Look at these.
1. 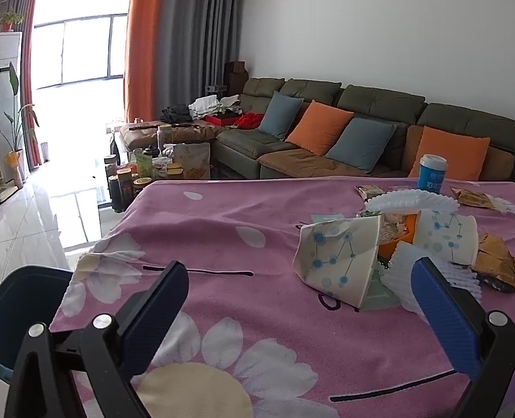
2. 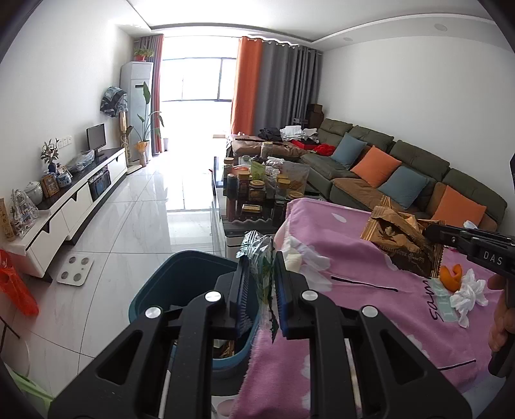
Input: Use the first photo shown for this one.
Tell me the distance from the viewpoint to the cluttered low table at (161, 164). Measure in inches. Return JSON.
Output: {"result_in": 45.5}
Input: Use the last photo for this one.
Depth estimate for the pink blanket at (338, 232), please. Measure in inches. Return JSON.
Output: {"result_in": 14.6}
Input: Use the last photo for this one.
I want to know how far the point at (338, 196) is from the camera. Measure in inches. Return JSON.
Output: {"result_in": 67.9}
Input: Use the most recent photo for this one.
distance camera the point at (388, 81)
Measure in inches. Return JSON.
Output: {"result_in": 69.6}
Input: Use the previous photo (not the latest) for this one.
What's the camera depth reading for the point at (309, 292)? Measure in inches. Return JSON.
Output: {"result_in": 9.7}
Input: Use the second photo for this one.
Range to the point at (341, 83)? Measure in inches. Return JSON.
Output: {"result_in": 107.1}
